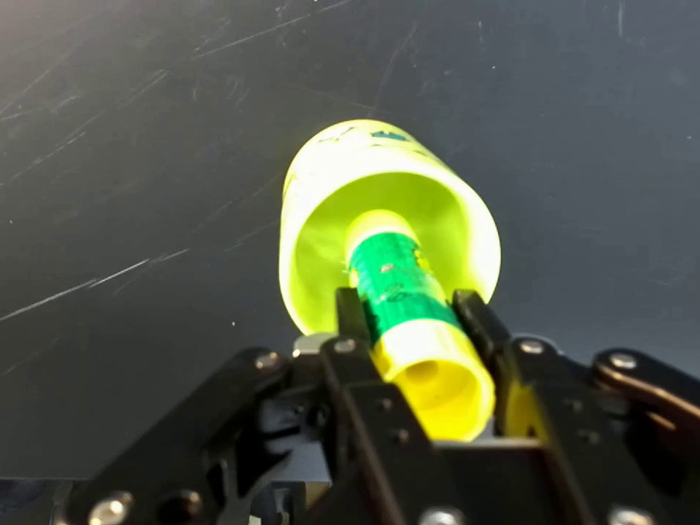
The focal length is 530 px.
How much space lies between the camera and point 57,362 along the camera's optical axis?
320mm

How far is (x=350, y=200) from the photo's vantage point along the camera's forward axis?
0.912ft

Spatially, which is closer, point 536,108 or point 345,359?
point 345,359

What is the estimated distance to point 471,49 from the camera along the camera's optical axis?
0.272 metres

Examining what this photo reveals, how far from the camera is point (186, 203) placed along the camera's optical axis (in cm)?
28.7

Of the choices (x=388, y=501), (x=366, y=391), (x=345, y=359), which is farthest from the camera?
(x=345, y=359)

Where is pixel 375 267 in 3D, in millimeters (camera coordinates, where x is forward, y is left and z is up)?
(176, -8, -2)

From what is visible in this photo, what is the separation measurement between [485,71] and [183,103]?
154 millimetres

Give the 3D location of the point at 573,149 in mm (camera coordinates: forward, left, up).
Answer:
(299, -120, 61)

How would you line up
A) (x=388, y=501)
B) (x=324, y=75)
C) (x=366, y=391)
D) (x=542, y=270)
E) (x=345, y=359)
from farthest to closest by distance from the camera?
(x=542, y=270) > (x=324, y=75) > (x=345, y=359) > (x=366, y=391) > (x=388, y=501)

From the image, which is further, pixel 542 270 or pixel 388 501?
pixel 542 270

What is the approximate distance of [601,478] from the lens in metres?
0.080

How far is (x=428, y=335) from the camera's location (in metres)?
0.142

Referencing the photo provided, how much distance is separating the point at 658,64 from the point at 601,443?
0.262m

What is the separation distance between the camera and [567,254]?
12.81 inches

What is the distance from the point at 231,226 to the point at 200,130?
55 mm

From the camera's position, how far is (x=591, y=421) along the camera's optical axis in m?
0.096

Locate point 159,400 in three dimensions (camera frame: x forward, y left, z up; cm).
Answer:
(33.9, 12.4, -9.0)

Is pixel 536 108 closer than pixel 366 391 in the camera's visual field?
No

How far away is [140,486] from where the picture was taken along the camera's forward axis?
0.082 metres

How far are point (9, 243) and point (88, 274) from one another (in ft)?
0.147

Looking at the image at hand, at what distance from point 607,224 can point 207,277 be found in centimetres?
23.4

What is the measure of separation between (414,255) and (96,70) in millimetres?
187
